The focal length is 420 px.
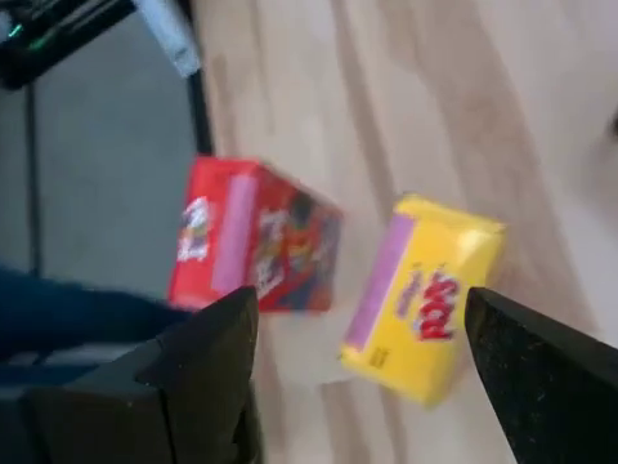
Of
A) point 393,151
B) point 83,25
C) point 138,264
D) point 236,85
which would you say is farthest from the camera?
point 138,264

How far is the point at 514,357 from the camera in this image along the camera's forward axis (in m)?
0.081

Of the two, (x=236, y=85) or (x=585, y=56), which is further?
(x=236, y=85)

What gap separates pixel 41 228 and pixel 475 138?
159.7 cm

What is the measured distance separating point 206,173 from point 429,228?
120 millimetres

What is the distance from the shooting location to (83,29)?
48.3cm

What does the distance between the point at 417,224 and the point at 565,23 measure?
0.220 m

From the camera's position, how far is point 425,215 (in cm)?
13.0

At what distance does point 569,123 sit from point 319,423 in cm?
25.3

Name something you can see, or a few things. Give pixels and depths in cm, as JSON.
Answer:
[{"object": "red box", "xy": [251, 251], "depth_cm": 20.2}, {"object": "yellow box", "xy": [425, 303], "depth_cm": 13.2}]

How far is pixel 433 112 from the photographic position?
0.285m

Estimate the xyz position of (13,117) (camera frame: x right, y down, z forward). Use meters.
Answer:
(-1.160, -0.448, 1.668)

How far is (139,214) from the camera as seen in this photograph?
127.7cm

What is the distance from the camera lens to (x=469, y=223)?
125mm

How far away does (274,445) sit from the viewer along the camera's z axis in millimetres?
299

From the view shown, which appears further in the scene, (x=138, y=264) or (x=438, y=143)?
(x=138, y=264)

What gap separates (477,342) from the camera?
96 mm

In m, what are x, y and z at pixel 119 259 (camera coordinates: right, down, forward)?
(-0.579, 0.085, 1.289)
